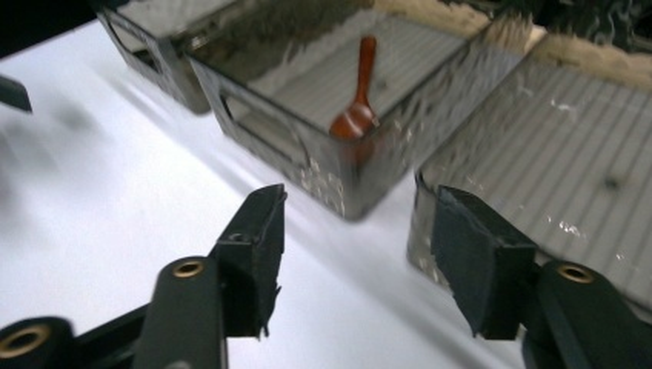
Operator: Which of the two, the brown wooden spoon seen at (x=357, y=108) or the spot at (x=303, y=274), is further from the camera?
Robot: brown wooden spoon seen at (x=357, y=108)
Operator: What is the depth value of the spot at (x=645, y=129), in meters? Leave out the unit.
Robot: 0.240
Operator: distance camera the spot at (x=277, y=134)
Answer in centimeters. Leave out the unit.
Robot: 27.4
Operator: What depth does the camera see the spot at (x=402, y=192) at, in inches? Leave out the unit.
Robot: 8.9
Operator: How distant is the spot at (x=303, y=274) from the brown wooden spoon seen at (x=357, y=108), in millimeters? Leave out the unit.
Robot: 126
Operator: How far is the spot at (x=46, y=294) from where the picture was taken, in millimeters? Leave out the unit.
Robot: 211
